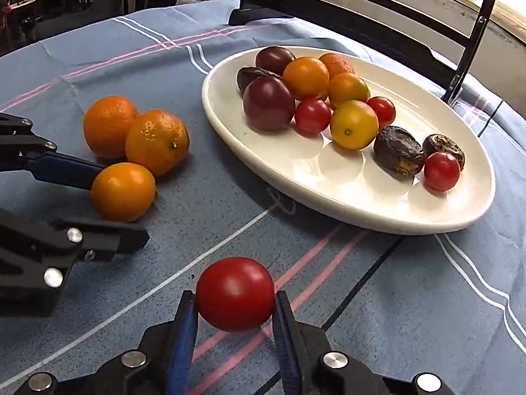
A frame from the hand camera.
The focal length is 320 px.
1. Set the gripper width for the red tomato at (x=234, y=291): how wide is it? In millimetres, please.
Maybe 29 mm.
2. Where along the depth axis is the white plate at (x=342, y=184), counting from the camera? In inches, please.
It's roughly 8.1 in from the lens.
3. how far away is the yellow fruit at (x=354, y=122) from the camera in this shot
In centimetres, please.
The camera is 20.7 cm from the yellow fruit at (x=354, y=122).
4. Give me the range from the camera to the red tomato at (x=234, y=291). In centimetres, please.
About 10.9 cm.
